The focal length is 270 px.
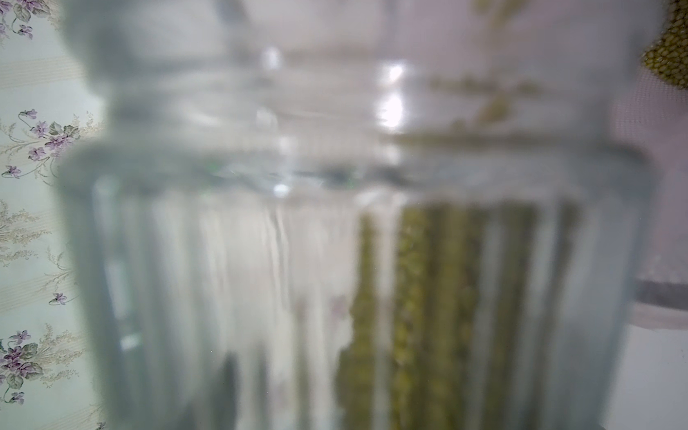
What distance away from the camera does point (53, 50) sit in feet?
1.636

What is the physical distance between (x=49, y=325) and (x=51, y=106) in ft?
1.193

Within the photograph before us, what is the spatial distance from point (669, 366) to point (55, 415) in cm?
93.0

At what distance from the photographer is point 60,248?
1.701 feet

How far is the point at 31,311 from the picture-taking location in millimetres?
514

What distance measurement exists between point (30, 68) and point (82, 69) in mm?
75

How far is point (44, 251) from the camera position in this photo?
0.513 m

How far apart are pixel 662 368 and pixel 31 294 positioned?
0.941 m

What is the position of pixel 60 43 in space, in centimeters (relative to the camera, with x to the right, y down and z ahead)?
(-50.0, -28.5, 50.0)

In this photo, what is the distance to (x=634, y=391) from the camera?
346 mm

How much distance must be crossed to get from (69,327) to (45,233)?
0.537 ft

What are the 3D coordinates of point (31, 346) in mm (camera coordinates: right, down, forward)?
(-547, 215, 516)

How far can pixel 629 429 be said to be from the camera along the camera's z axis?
1.202 feet

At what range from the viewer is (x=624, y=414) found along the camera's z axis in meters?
0.367

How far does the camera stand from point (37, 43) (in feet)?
1.616

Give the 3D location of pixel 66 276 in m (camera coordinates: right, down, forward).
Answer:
(-0.499, 0.103, 0.523)

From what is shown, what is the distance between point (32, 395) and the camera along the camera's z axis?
1.709 feet
